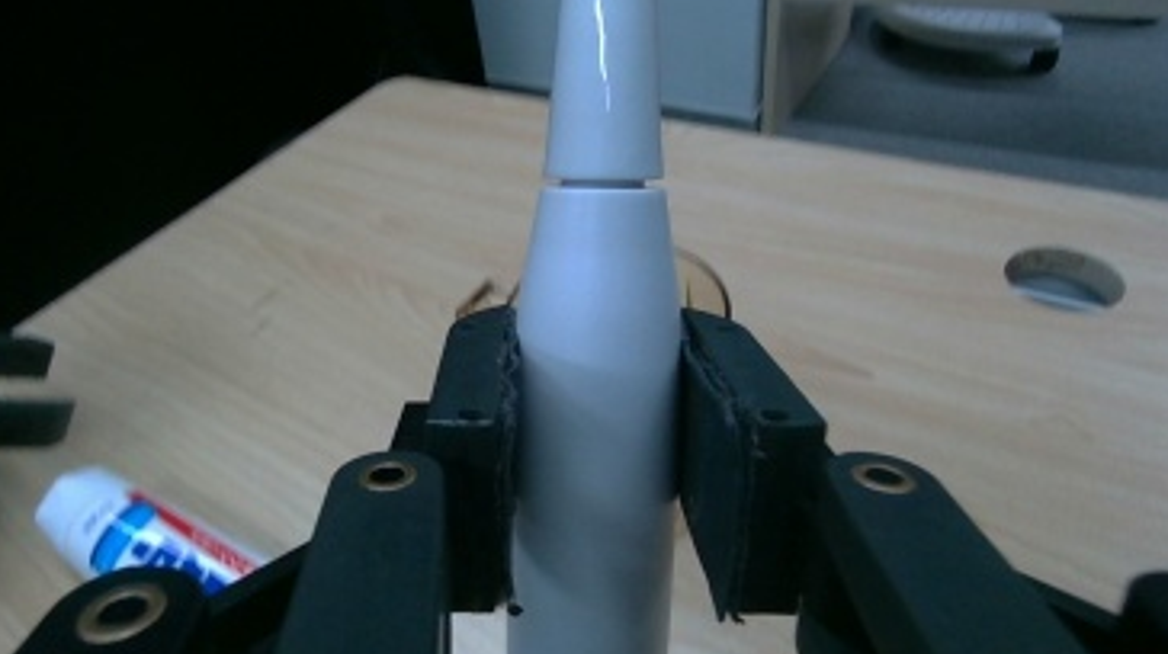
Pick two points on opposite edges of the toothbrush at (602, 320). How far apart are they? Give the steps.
Real span ≈ 2.1 cm
Edges: (517, 318), (677, 323)
Apparent span = √((677 - 517)² + (323 - 318)²) = 160 px
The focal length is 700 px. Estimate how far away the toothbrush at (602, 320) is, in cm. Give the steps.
Depth = focal length · real span / apparent span = 700 · 2.1 / 160 = 9.2 cm
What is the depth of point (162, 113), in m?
1.275
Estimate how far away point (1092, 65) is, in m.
1.485
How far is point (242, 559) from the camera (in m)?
0.279
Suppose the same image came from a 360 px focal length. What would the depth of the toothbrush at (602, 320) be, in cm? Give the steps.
Depth = focal length · real span / apparent span = 360 · 2.1 / 160 = 4.7 cm
